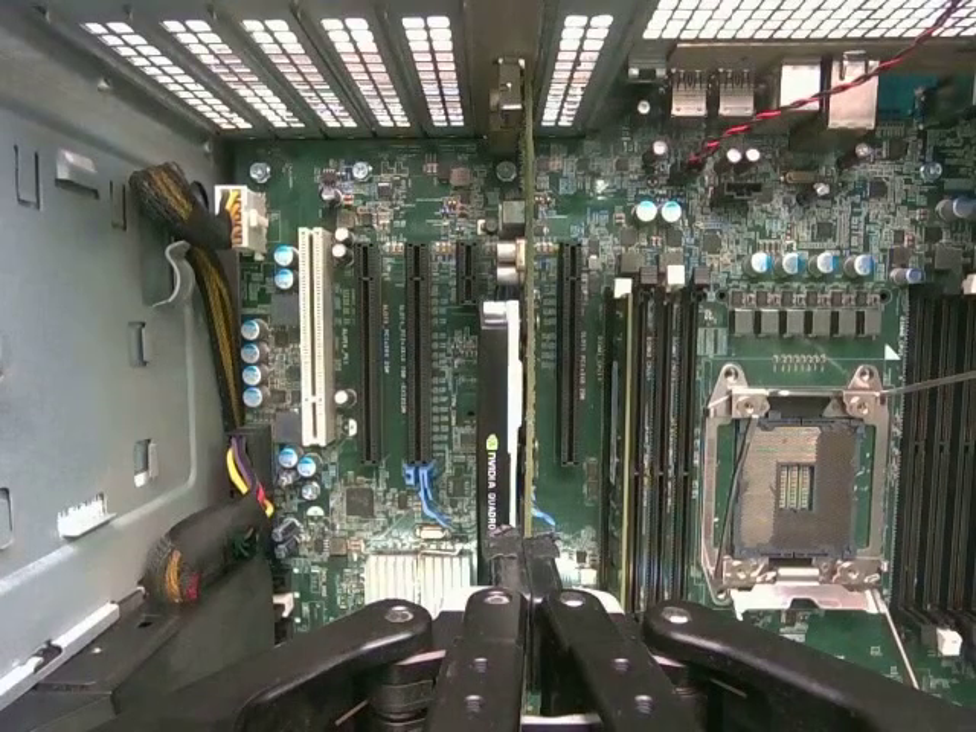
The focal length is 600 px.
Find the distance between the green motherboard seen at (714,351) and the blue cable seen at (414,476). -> The blue cable seen at (414,476) lies at a distance from the green motherboard seen at (714,351) of about 13.3 cm.
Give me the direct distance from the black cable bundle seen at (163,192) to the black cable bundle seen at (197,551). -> The distance of the black cable bundle seen at (163,192) from the black cable bundle seen at (197,551) is about 11.0 cm.
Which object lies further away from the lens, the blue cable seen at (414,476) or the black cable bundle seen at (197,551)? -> Comparing the blue cable seen at (414,476) with the black cable bundle seen at (197,551), the object at greater depth is the blue cable.
